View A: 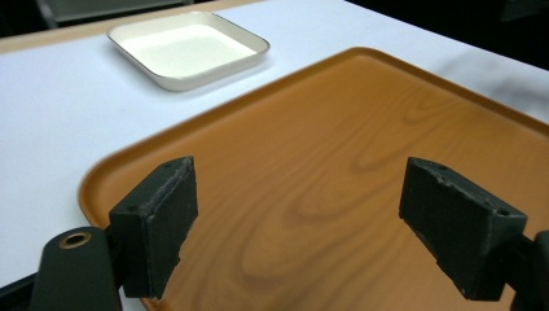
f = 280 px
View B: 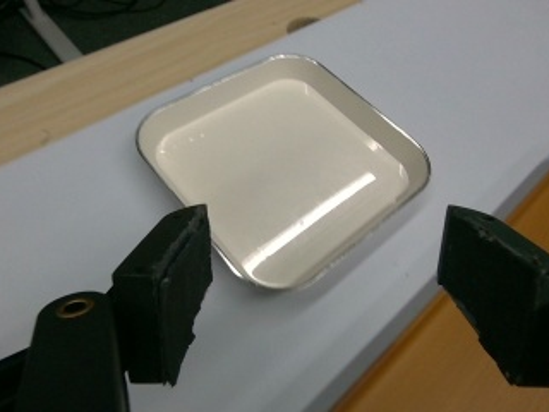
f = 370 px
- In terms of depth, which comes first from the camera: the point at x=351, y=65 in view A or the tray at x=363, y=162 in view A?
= tray at x=363, y=162 in view A
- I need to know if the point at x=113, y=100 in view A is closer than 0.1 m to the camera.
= no
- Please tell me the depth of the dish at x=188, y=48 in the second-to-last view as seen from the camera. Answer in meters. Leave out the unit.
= 0.358
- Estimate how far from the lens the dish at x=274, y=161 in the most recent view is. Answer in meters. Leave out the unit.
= 0.258
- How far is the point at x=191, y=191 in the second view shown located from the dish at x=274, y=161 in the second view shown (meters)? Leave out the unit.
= 0.059
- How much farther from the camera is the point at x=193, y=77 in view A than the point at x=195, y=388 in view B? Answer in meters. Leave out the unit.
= 0.099
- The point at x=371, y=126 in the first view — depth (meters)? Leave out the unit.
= 0.276
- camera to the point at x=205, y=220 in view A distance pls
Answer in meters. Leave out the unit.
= 0.184
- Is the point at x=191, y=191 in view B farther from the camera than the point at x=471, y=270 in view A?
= yes
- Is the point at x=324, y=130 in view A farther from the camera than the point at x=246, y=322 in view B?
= yes
